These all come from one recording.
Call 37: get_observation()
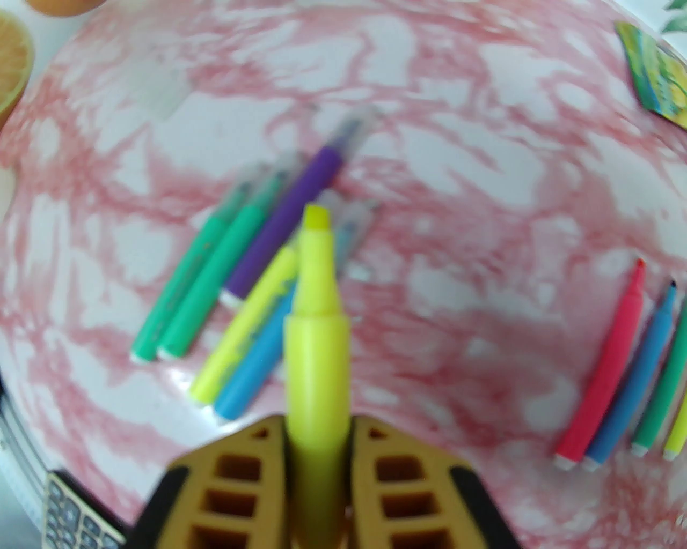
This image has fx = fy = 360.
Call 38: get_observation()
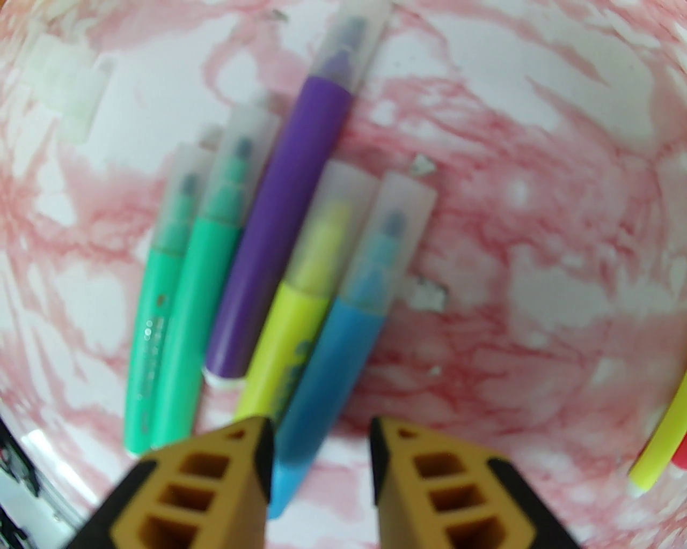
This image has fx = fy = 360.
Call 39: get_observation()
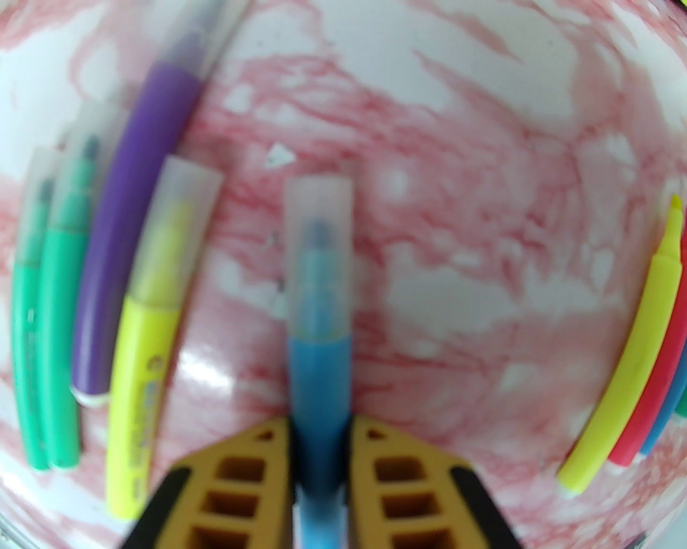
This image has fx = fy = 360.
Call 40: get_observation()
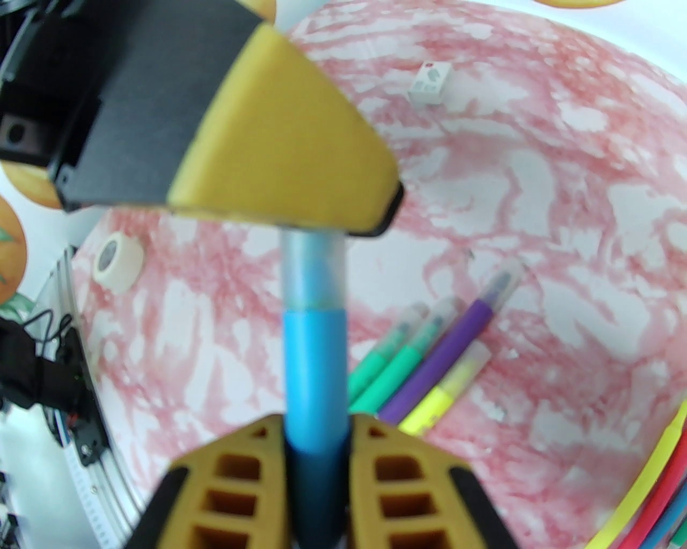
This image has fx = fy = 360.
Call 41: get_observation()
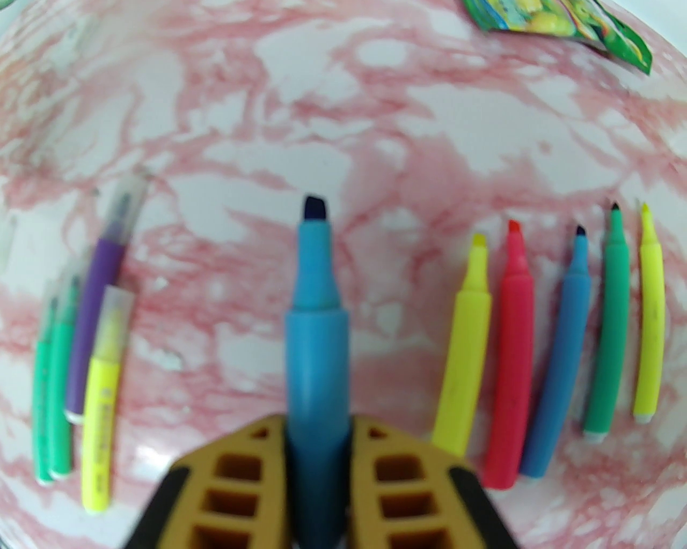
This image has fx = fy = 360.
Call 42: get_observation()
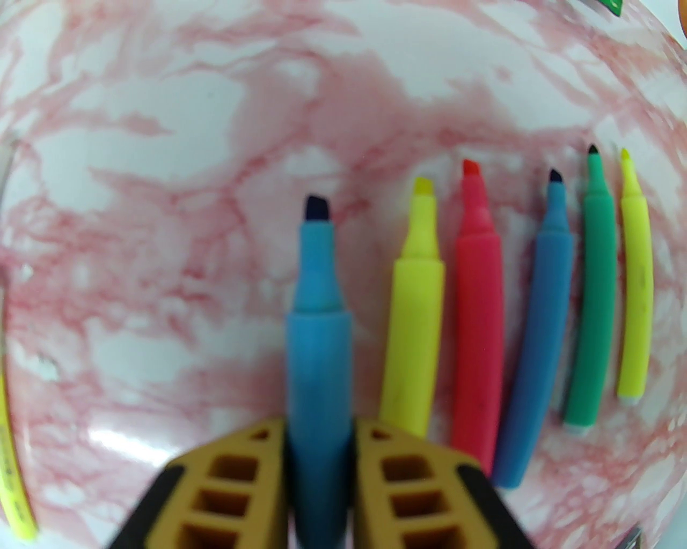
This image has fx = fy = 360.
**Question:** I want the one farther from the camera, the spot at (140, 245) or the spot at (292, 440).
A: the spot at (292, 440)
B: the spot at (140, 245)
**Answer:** B

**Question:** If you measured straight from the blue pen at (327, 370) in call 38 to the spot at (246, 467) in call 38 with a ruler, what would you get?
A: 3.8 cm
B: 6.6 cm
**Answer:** A

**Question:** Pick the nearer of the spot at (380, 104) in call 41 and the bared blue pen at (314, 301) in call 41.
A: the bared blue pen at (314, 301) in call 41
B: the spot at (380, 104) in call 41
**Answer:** A

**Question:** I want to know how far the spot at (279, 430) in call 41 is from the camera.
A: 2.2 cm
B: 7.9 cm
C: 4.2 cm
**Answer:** B

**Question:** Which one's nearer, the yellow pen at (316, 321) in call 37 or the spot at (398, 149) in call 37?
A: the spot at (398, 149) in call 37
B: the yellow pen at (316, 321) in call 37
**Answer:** B

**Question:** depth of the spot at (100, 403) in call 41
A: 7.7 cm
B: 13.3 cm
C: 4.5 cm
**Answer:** B

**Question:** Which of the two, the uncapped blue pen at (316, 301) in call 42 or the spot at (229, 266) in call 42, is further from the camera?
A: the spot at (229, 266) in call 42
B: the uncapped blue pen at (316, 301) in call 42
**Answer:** A

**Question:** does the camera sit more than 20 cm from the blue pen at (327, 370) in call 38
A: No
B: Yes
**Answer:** A

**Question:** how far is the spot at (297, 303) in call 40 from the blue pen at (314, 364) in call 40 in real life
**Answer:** 1.4 cm.

